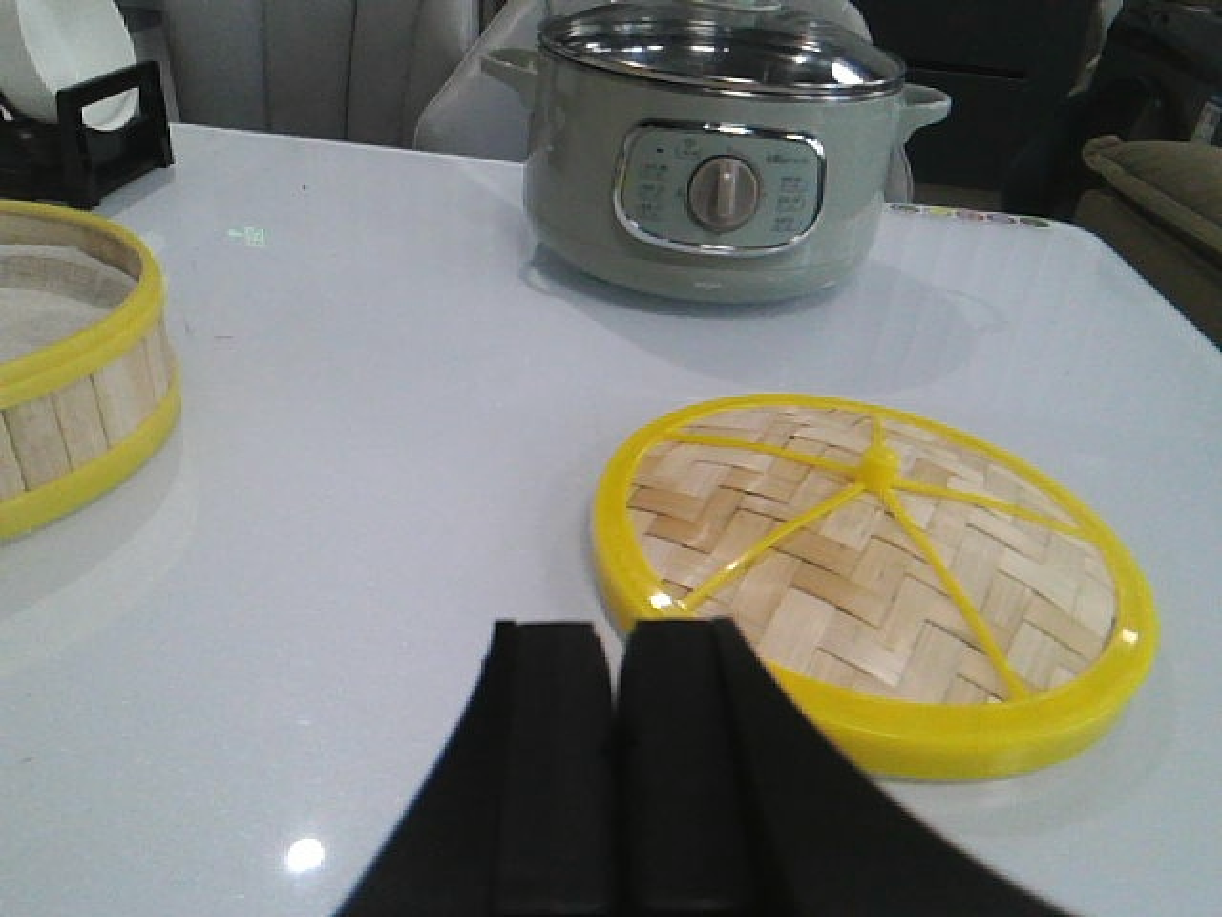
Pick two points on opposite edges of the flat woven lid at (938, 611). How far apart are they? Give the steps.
Real size ≈ 21.5 cm
Endpoints: (632, 436), (1117, 714)
Size in the image = √((1117 - 632)² + (714 - 436)²) = 559 px
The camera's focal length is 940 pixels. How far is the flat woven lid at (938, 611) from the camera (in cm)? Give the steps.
Distance = focal length × real size / size in the image = 940 × 21.5 / 559 = 36.2 cm
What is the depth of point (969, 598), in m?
0.335
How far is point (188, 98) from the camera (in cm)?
142.7
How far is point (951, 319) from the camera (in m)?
0.632
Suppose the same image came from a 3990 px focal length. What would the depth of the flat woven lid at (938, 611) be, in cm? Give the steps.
Distance = focal length × real size / size in the image = 3990 × 21.5 / 559 = 153.5 cm
